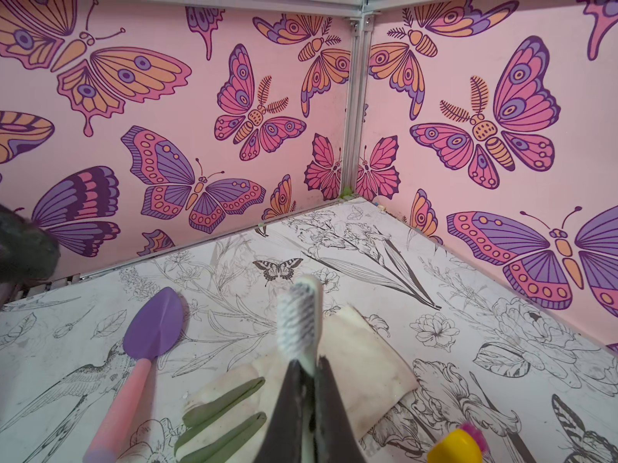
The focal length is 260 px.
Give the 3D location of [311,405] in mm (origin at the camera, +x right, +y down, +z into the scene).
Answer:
(1, 50, 81)

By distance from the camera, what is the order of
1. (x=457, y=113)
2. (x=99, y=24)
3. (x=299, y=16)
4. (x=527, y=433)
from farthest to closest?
(x=299, y=16) > (x=457, y=113) > (x=99, y=24) > (x=527, y=433)

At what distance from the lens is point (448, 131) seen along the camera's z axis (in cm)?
48.3

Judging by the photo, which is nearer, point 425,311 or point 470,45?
point 425,311

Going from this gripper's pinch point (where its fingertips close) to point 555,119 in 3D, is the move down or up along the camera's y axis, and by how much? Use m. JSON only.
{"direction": "up", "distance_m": 0.194}

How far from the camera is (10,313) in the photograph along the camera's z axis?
380 millimetres

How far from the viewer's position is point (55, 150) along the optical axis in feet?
1.337

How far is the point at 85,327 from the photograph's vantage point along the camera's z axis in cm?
36.2

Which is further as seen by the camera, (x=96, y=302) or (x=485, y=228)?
(x=485, y=228)

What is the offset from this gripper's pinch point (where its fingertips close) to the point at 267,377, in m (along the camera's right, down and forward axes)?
(-0.047, 0.107, 0.205)

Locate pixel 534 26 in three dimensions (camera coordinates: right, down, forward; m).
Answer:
(0.305, -0.259, 0.350)

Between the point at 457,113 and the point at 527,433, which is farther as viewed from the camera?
the point at 457,113

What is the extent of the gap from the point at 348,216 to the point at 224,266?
29.7cm

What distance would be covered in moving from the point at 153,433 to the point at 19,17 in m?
0.507

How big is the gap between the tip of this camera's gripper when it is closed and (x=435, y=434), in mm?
257

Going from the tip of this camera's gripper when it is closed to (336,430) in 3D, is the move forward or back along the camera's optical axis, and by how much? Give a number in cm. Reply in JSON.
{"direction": "back", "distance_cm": 3.1}

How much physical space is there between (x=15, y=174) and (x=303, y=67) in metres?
0.524

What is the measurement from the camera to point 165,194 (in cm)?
52.1

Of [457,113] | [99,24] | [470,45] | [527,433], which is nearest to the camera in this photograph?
[527,433]

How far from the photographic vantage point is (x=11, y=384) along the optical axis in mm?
301

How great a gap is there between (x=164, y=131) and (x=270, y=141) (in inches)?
8.31

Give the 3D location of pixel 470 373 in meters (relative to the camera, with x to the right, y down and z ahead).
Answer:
(0.195, 0.160, 0.319)

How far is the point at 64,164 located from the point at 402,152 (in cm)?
63.1

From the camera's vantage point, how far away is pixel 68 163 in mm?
423

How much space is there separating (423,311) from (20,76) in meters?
0.652

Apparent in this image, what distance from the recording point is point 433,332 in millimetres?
363

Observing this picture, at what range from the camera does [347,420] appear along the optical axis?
0.069 m
